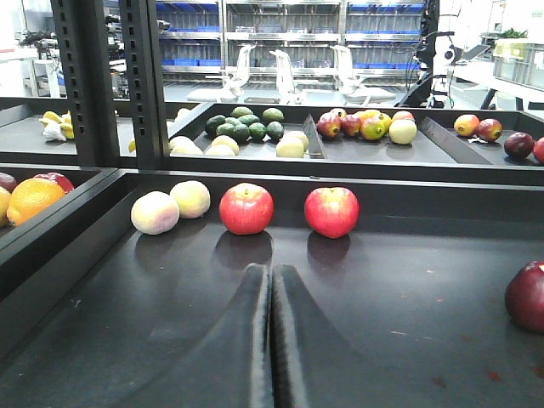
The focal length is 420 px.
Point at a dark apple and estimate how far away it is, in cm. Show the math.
Location: (526, 295)
Edges: (524, 267), (524, 329)
Apparent span = 329 - 267 = 62 px
Real span ~ 7.5 cm
Depth = focal length * real span / apparent span = 420 * 7.5 / 62 = 50.8 cm
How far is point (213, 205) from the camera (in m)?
0.87
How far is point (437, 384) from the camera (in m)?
0.45
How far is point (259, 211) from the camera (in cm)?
73.3
